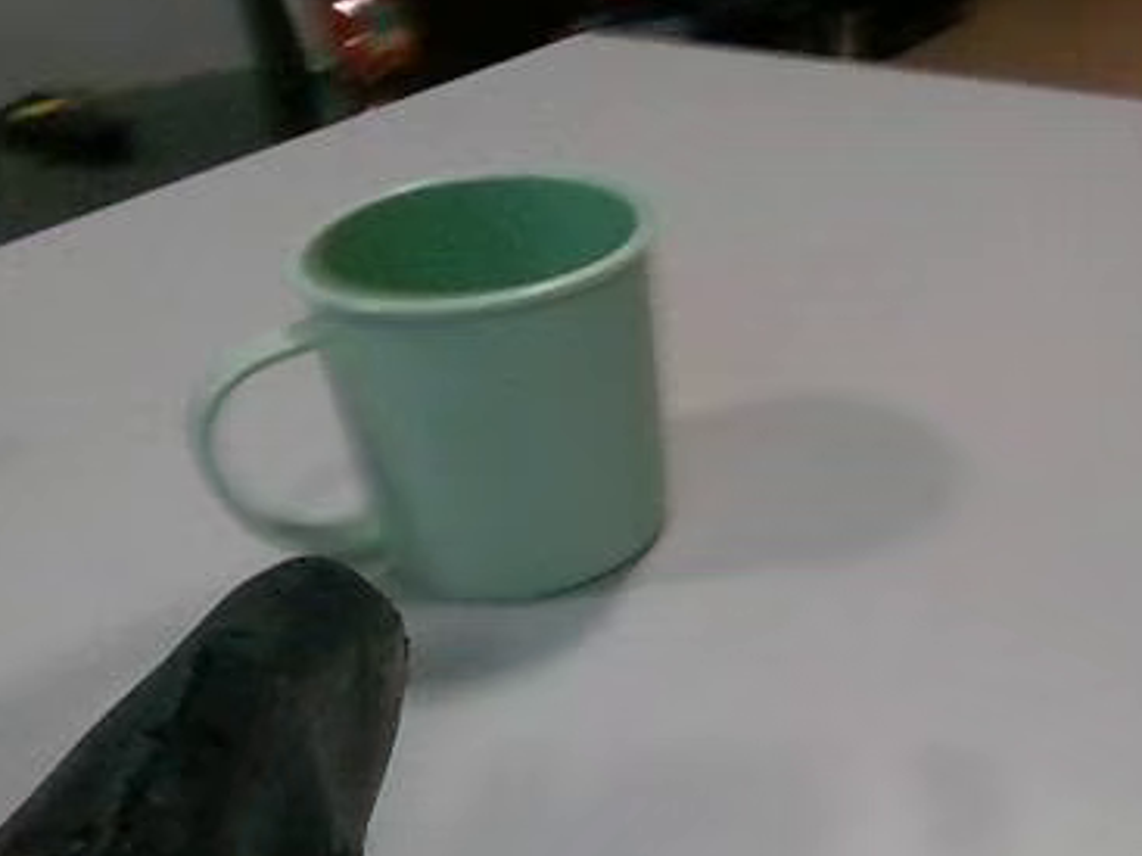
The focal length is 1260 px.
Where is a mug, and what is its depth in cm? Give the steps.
Location: (474, 328)
Edges: (192, 407), (654, 377)
Size in the image = √((654 − 192)² + (407 − 377)²) = 463 px
Physical size ≈ 10.4 cm
Depth = focal length × physical size / size in the image = 1260 × 10.4 / 463 = 28.3 cm
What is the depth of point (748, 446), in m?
0.361
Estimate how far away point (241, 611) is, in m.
0.085
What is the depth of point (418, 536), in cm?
30.5
